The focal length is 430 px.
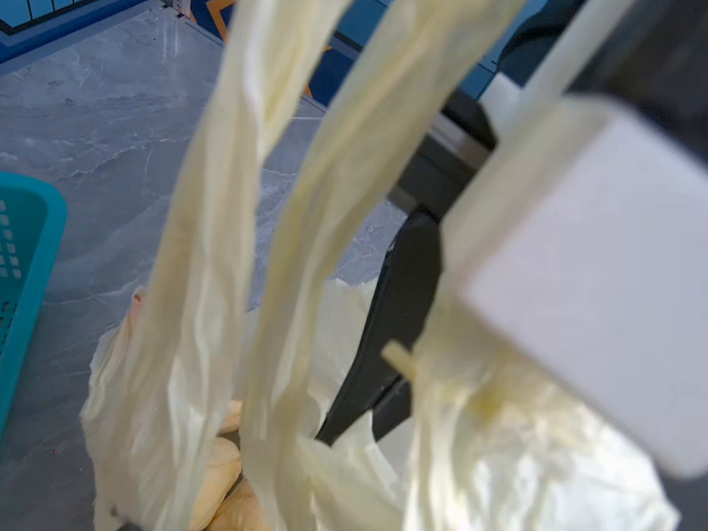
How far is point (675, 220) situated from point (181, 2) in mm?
897

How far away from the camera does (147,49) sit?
2.102 feet

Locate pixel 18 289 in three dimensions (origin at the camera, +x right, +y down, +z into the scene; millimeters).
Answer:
(-310, 21, 370)

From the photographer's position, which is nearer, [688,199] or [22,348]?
[688,199]

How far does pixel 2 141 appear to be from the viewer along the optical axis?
1.505ft

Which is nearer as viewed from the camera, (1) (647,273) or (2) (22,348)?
(1) (647,273)

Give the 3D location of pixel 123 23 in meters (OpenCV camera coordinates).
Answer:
(-0.354, -0.344, 0.657)

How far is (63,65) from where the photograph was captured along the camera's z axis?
0.558m

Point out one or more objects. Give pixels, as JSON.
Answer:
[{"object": "free handle", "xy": [211, 298]}]

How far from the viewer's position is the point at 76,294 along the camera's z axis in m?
0.392

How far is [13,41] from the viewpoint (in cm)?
54.9

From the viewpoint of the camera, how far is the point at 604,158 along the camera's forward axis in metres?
0.040

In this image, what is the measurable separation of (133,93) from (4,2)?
0.166 meters

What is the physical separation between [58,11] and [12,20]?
0.233 ft

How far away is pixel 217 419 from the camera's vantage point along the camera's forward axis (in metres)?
0.089

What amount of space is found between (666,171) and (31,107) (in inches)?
25.24

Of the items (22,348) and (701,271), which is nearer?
(701,271)

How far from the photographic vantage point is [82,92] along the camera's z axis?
54.3cm
